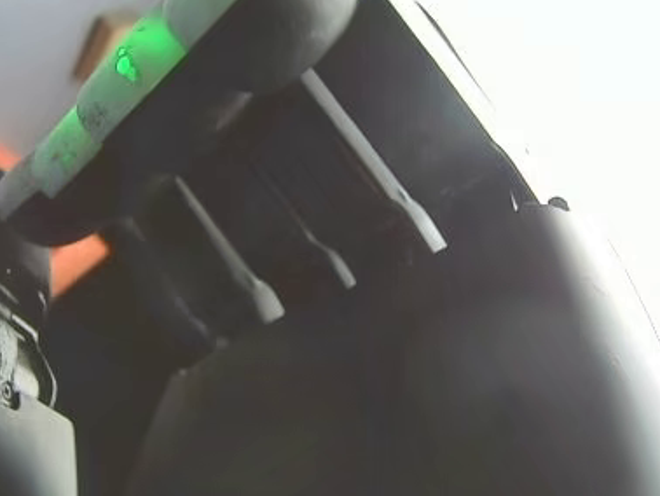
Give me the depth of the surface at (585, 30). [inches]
16.3 inches
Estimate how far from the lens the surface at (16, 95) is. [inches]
13.9 inches
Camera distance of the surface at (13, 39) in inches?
12.0 inches
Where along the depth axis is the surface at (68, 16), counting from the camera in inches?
12.8 inches
